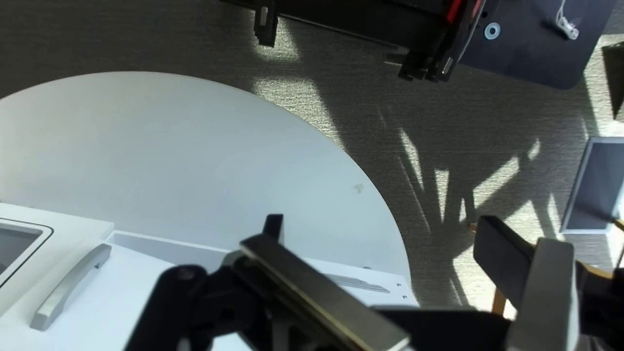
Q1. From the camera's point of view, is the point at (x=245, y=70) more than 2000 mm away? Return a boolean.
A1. False

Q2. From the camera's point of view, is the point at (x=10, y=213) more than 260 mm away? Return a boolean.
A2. True

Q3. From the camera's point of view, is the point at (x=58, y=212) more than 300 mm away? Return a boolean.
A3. True

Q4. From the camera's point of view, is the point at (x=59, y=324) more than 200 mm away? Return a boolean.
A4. True

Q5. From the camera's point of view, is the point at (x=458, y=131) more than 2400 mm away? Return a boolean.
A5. False

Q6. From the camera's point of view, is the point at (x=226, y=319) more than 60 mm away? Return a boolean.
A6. True

